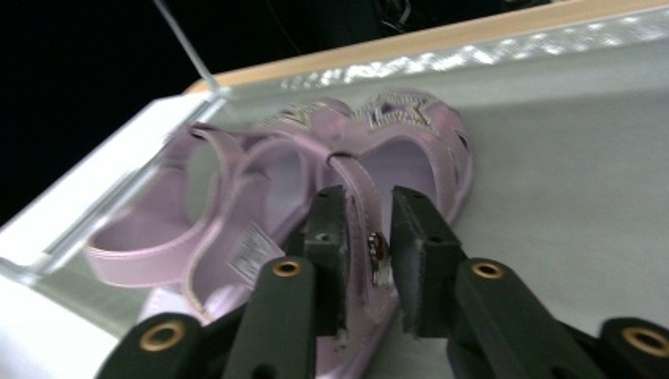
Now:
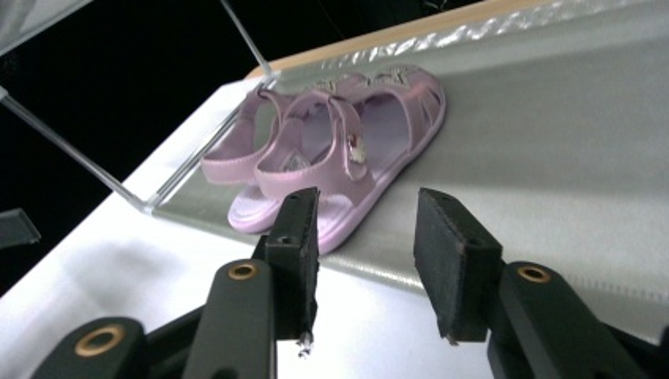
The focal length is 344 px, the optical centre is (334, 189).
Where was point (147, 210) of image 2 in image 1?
[24, 281]
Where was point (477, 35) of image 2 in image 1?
[489, 59]
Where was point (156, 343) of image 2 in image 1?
on the gripper
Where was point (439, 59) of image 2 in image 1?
[442, 86]
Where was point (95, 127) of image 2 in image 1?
out of view
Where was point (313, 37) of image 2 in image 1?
[265, 48]
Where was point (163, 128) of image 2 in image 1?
[85, 144]
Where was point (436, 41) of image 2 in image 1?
[434, 63]
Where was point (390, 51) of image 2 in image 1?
[373, 71]
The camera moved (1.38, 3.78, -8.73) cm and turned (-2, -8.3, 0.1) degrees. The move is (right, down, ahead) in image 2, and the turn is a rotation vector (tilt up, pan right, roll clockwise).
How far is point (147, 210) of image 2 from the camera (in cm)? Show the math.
In image 1: (24, 281)
Lens distortion: small
Corrected for the turn = (24, 281) rotated by (2, 8.3, -0.1) degrees = (106, 260)
Disparity in y = 260 − 210 = 50 px
Pixels from centre = 260 − 189 = 71 px
Depth = (focal length × move down − pixels from centre × move ahead) / disparity = (344 × 3.78 − 71 × (-8.73)) / 50 = (1300.32 − (-619.83)) / 50 = 1920.15 / 50 = 38.4 cm
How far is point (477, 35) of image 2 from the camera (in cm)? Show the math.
In image 1: (489, 59)
Lens distortion: small
Corrected for the turn = (489, 59) rotated by (2, 8.3, -0.1) degrees = (556, 33)
Disparity in x = 556 − 477 = 79 px
Pixels from centre = 556 − 334 = 222 px
Depth = (focal length × move right − pixels from centre × move ahead) / disparity = (344 × 1.38 − 222 × (-8.73)) / 79 = (474.72 − (-1938.06)) / 79 = 2412.78 / 79 = 30.5 cm
